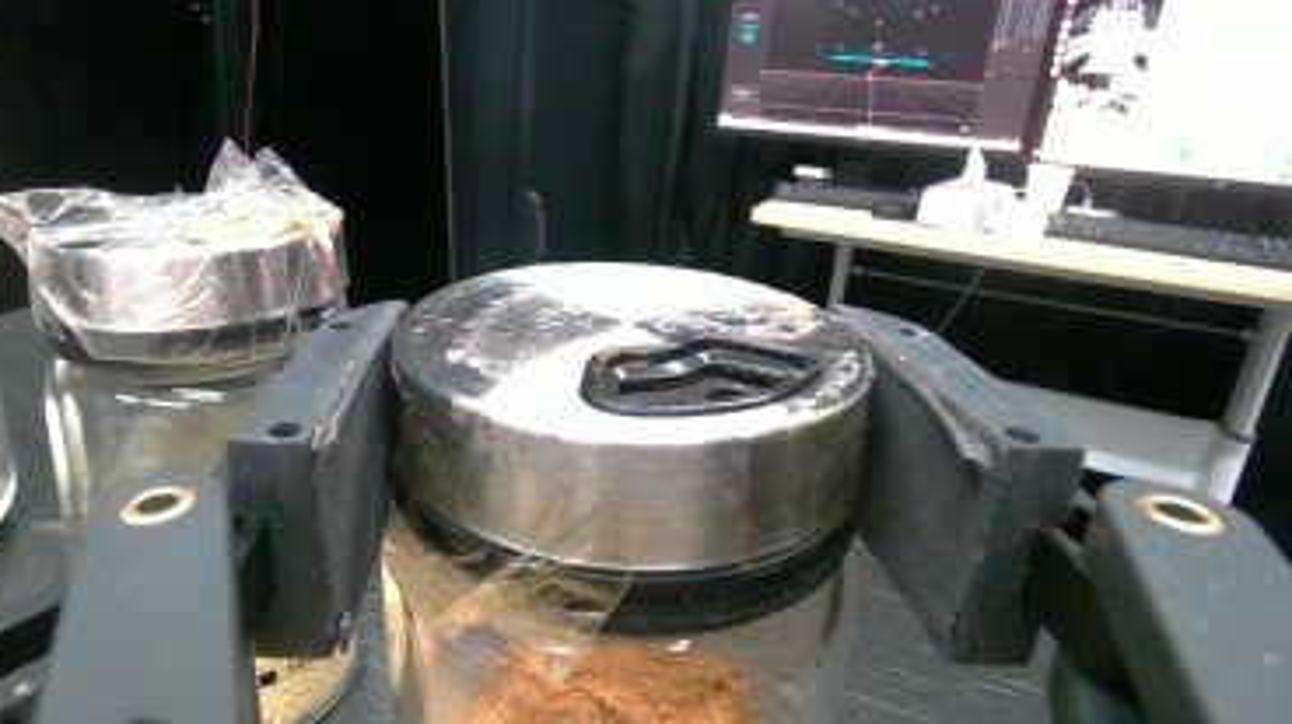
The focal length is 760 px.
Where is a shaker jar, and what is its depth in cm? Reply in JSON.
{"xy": [617, 536], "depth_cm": 6.7}
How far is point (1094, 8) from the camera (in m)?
1.389
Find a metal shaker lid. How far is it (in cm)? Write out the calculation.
Pixel: (635, 396)
Edge pixels: (407, 416), (863, 416)
Size in pixels = 863 − 407 = 456 px
Actual size ≈ 4.5 cm
Depth = focal length × actual size ÷ size in pixels = 760 × 4.5 ÷ 456 = 7.5 cm
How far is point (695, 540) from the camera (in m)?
0.068
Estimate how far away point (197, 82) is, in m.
1.374
